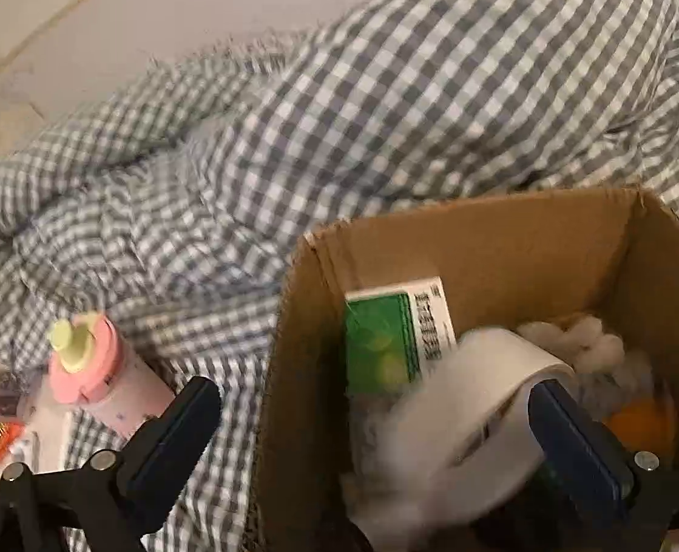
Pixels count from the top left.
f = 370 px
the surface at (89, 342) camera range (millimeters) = 261
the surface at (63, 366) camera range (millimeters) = 250
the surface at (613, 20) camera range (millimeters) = 170
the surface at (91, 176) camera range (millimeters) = 339
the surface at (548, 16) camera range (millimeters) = 174
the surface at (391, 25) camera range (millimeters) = 190
